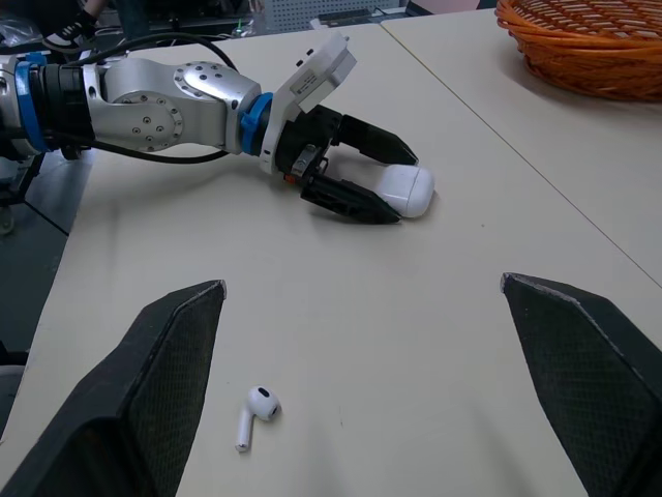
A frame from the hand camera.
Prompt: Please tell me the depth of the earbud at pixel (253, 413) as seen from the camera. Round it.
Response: That's 21 centimetres.

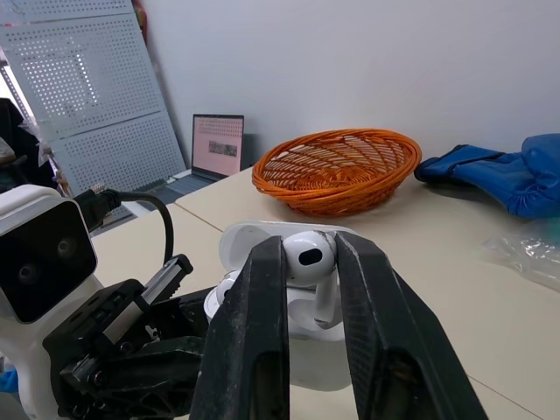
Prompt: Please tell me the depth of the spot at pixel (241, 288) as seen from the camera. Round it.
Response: That's 7 centimetres.

